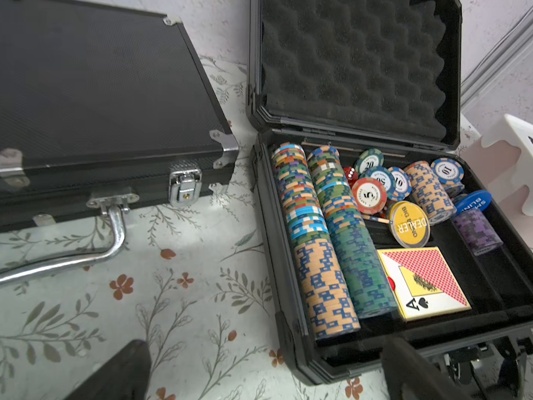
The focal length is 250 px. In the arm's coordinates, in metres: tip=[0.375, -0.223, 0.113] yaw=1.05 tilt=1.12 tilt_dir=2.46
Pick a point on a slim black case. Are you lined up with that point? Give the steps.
Slim black case: at (74, 102)
Where the gripper would land if lowered straight down: (225, 375)
Gap right in the picture ≈ -0.140 m
Gap up in the picture ≈ 0.156 m
Picture right, in the arm's axes = (cos(yaw), sin(yaw)) = (cos(1.05), sin(1.05)) = (0.498, 0.867)
Picture up, in the arm's axes = (-sin(yaw), cos(yaw)) = (-0.867, 0.498)
Move = gap right × picture right + gap up × picture up = -0.140 × (0.498, 0.867) + 0.156 × (-0.867, 0.498) = (-0.205, -0.044) m
Target = tip + move = (0.375, -0.223) + (-0.205, -0.044) = (0.170, -0.267) m
Distance to move = √((-0.205)² + (-0.044)²) = 0.210 m
Lined up (within 0.02 m)? 0.210 ≥ 0.02, so no
